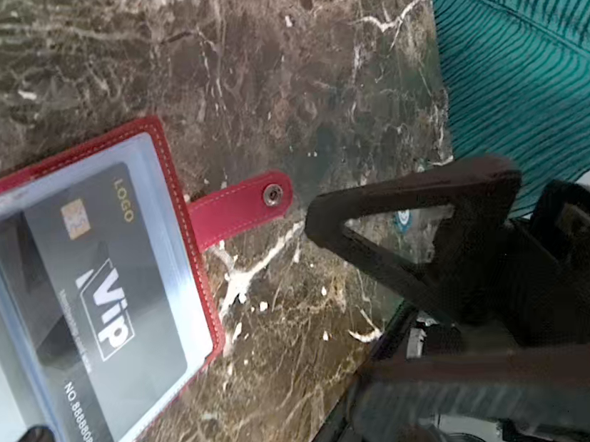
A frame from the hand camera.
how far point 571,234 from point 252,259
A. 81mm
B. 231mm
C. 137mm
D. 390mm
C

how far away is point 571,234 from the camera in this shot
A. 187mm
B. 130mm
A

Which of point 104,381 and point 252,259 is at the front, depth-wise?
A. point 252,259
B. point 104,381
B

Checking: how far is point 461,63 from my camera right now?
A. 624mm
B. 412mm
A

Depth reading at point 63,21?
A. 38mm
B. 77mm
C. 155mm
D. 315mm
C

